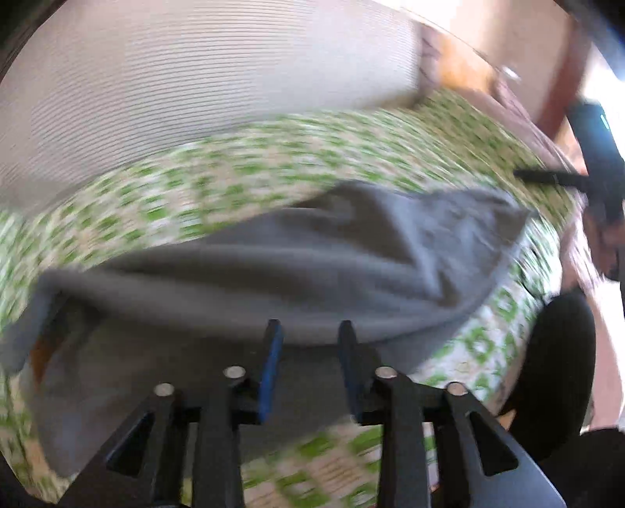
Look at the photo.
Estimate how far from the lens the green-and-white patterned sheet @ (218,183) is. In millimetres, please. Answer: 314
Say the depth of point (238,382). In millimetres, please. Answer: 71
Report the depth value at point (470,244). In millimetres, please. Answer: 276
Report the depth value at point (337,140). In millimetres, please. Answer: 387
How far away does point (224,67) sit from the point where this was shot in millimetres? Answer: 322
